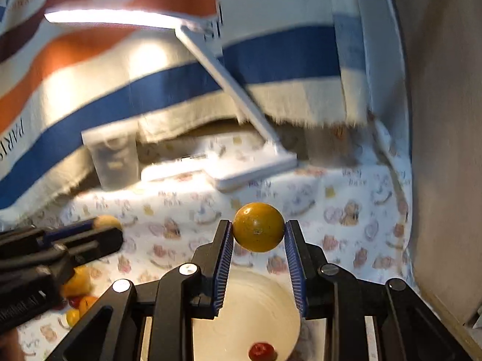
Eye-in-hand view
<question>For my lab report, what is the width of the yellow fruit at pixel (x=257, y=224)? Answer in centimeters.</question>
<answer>2.7cm.</answer>
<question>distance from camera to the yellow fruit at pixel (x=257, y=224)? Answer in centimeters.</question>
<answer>11.2cm.</answer>
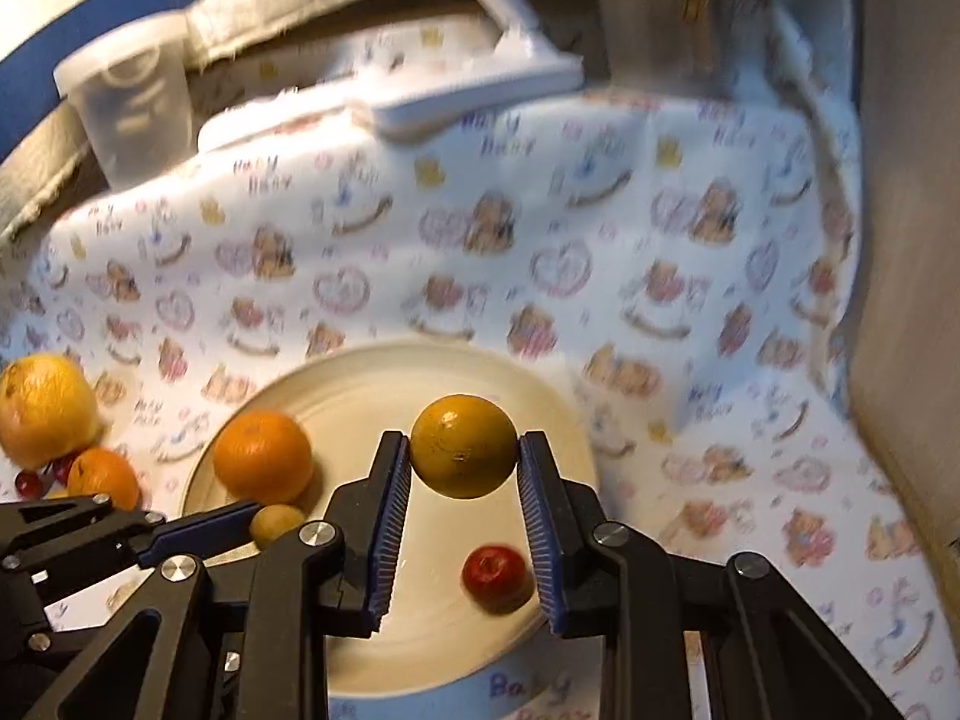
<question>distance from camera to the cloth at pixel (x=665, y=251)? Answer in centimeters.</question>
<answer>24.6cm.</answer>
